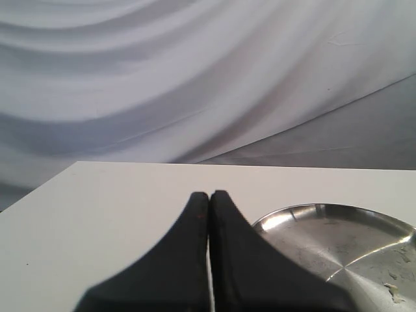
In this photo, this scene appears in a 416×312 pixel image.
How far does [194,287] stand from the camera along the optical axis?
0.186 feet

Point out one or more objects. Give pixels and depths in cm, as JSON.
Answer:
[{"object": "plate", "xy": [338, 249], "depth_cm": 43.4}]

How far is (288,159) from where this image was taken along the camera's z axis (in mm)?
1264

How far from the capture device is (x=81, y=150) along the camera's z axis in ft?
4.07

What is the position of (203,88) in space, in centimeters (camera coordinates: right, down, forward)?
(-1.4, -19.8, 118.2)

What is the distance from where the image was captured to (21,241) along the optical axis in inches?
20.40

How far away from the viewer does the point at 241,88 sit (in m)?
1.18

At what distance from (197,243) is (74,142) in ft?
4.13

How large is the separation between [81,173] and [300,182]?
0.49 m

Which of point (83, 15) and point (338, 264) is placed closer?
point (338, 264)

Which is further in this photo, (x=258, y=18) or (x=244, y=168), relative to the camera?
(x=258, y=18)

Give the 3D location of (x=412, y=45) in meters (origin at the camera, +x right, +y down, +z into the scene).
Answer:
(0.707, -0.331, 1.111)

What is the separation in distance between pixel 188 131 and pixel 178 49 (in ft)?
1.00

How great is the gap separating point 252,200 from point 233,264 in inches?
20.85

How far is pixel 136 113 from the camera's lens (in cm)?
120.5

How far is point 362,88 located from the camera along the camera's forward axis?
1163 millimetres

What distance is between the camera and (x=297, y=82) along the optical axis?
1.17 metres

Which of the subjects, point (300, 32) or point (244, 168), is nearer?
point (244, 168)
